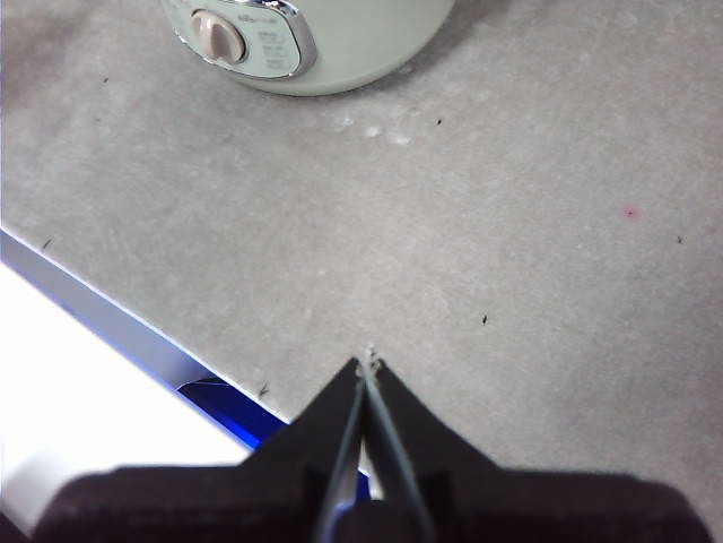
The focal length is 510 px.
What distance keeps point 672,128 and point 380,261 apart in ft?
0.802

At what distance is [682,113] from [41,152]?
52.1cm

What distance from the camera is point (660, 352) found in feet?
1.104

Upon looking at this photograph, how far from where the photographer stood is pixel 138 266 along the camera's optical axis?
1.289ft

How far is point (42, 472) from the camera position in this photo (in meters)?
0.346

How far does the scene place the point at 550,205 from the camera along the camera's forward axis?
378 millimetres

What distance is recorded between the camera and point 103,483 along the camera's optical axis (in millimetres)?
54

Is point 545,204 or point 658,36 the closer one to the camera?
point 545,204

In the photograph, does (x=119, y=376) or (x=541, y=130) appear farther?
(x=541, y=130)

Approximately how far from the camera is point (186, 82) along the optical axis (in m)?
0.447

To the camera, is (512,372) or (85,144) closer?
(512,372)

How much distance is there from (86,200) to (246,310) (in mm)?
169

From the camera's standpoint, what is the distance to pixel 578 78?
1.348ft

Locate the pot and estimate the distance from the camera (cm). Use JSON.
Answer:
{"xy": [306, 39], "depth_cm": 34.6}

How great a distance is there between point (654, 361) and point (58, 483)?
404 millimetres

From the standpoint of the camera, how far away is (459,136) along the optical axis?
0.405 meters

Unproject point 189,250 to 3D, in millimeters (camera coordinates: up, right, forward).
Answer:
(15, -140, 394)

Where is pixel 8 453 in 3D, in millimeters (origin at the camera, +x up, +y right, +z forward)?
(-127, -251, 352)

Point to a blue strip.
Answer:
(227, 401)
